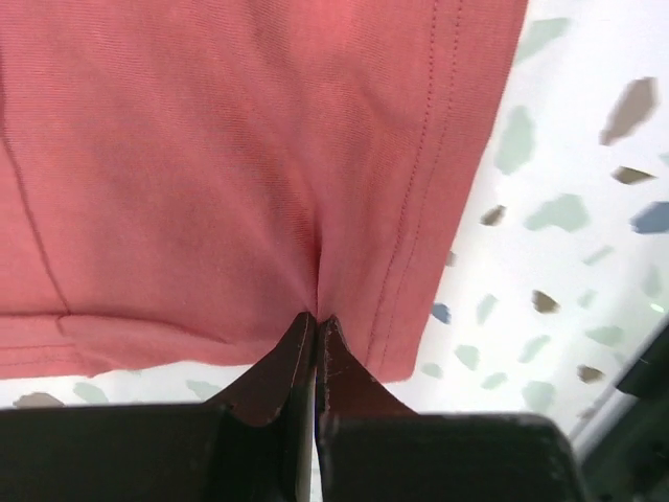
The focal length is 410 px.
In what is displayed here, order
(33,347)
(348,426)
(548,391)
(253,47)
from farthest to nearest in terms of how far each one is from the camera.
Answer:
1. (548,391)
2. (33,347)
3. (253,47)
4. (348,426)

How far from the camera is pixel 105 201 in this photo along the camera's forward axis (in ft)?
0.432

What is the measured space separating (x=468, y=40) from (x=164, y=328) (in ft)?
0.463

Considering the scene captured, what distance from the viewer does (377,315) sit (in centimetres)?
15.1

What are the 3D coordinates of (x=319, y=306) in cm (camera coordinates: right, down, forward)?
(-0.8, 1.8, 14.3)

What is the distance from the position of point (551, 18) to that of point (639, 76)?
34 mm

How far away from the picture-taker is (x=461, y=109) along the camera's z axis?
4.71 inches

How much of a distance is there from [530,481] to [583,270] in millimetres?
145

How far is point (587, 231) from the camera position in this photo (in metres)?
0.144

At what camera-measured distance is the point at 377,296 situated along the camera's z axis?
14.8cm

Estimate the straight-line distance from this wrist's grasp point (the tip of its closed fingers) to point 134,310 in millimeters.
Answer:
69

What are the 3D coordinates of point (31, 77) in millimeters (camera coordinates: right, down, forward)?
(-87, -50, 114)

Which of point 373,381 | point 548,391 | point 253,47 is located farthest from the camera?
point 548,391

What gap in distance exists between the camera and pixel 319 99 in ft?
0.383

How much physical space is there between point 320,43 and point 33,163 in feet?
0.313

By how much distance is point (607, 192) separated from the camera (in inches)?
5.40

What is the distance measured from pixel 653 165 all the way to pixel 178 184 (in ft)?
0.511

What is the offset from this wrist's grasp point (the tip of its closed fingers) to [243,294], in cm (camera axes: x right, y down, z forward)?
(-2.8, -1.0, 0.1)

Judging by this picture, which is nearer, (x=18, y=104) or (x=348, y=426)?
(x=348, y=426)

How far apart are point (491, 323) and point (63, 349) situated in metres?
0.169

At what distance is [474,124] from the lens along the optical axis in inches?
4.80

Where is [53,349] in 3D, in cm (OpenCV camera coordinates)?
(-11.2, 3.7, 15.7)

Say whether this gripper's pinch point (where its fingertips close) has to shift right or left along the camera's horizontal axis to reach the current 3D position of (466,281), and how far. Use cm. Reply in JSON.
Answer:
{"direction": "right", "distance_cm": 5.5}

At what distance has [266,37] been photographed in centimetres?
10.9

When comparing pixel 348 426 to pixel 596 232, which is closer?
pixel 348 426

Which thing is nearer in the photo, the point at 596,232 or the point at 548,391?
the point at 596,232

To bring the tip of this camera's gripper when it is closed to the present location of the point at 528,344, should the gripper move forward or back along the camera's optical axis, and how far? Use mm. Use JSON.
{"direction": "forward", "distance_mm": 20}
